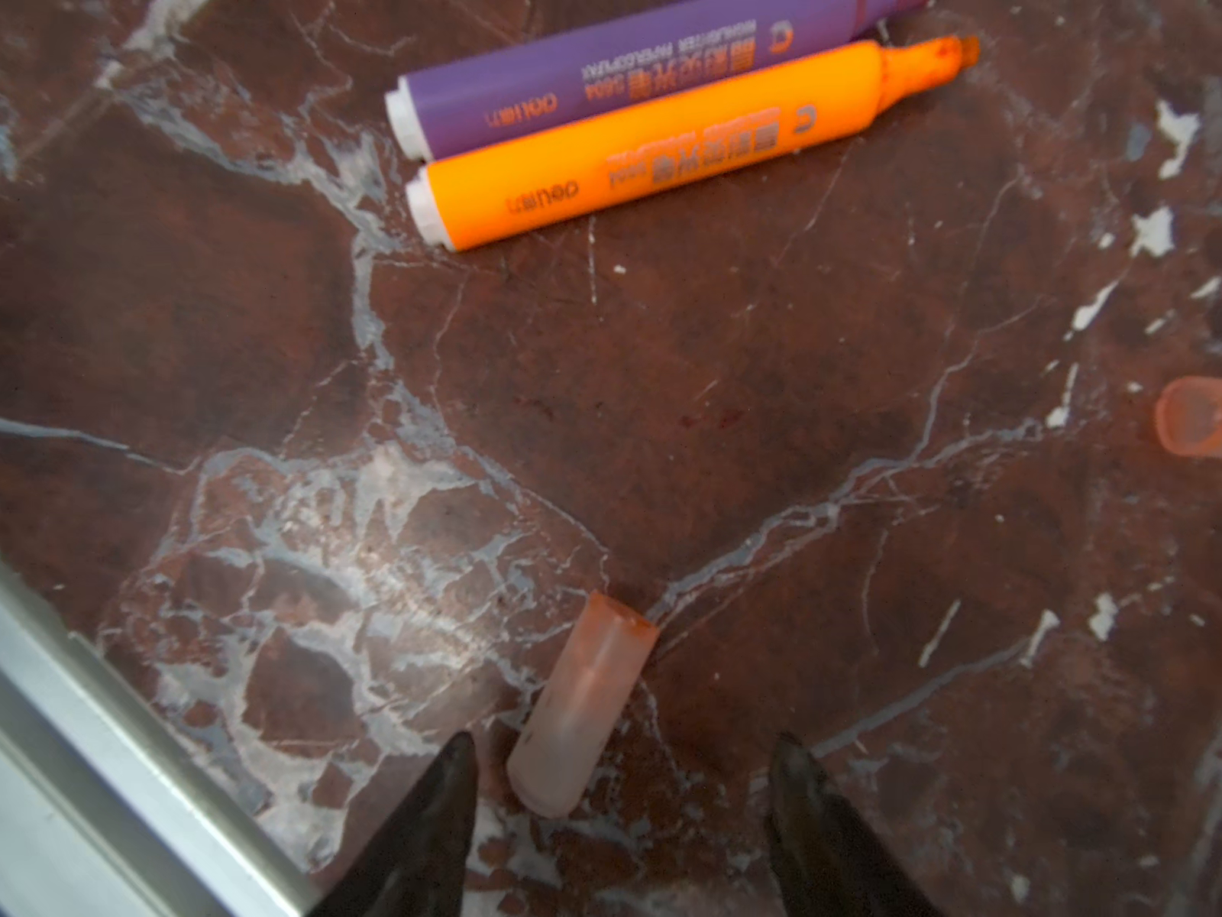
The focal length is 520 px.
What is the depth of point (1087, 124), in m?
0.118
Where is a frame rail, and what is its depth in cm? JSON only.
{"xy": [61, 675], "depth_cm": 10.7}
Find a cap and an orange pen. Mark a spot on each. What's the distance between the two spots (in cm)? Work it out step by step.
Cap: at (584, 708), depth ≈ 9.6 cm
Orange pen: at (640, 151), depth ≈ 10.3 cm
Offset across the image ≈ 10.2 cm
Depth offset = 10.3 - 9.6 = 0.7 cm
Total distance = √(offset across the image² + depth offset²) = √(10.2² + 0.7²) = 10.2 cm
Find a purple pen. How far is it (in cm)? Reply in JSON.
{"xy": [617, 71], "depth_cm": 10.5}
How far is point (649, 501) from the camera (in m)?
0.111
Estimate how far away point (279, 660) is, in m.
0.108
